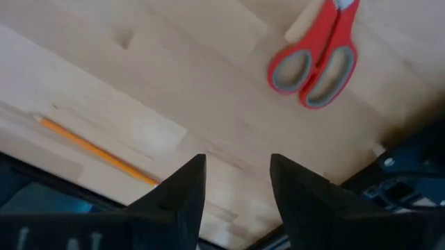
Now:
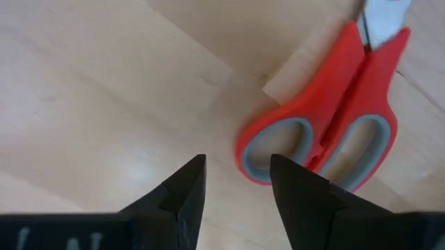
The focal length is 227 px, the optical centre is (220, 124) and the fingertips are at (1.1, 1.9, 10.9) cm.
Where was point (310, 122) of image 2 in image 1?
[310, 52]
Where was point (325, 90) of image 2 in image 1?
[318, 34]
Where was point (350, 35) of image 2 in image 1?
[330, 2]
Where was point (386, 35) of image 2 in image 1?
[349, 0]
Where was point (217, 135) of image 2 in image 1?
[257, 65]
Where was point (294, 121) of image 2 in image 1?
[302, 52]
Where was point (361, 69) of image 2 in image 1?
[336, 21]
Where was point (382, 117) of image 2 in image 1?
[349, 48]
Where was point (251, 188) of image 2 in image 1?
[276, 99]
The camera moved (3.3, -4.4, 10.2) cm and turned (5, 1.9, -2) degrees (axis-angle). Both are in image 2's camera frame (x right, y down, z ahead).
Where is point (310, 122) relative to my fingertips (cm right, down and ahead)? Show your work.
Same point in image 1: (310, 52)
Lens distortion: small
Without the rotation = (310, 52) rotated by (-5, -1.9, 2) degrees = (302, 77)
Disparity in y = 77 - 122 = -45 px
Pixels from centre = 77 - 124 = -47 px
Depth = (focal length * move down - pixels from centre * move ahead) / disparity = (227 * (-4.4) - (-47) * 10.2) / (-45) = (-998.8 - (-479.4)) / (-45) = -519.4 / (-45) = 11.5 cm
Right of the camera = (x - centre x) * depth / focal length = (310 - 220) * 11.5 / 227 = 4.6 cm
Down from the camera = (y - centre y) * depth / focal length = (122 - 124) * 11.5 / 227 = -0.1 cm
From the fingertips = (right, down, depth) - fingertips = (4.6, -0.1, 11.5) - (1.1, 1.9, 10.9) = (3.5, -2.0, 0.6) cm
Is that point where the fingertips would close? maybe
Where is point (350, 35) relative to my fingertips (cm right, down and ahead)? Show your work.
Same point in image 1: (330, 2)
Lens distortion: small, but the parallax is too slight for a reliable depth
Depth: about 9.3 cm
Right of the camera = (x - centre x) * depth / focal length = (350 - 220) * 9.3 / 227 = 5.3 cm
Down from the camera = (y - centre y) * depth / focal length = (35 - 124) * 9.3 / 227 = -3.6 cm
From the fingertips = (right, down, depth) - fingertips = (5.3, -3.6, 9.3) - (1.1, 1.9, 10.9) = (4.2, -5.5, -1.6) cm
Is that point where the fingertips would close? no
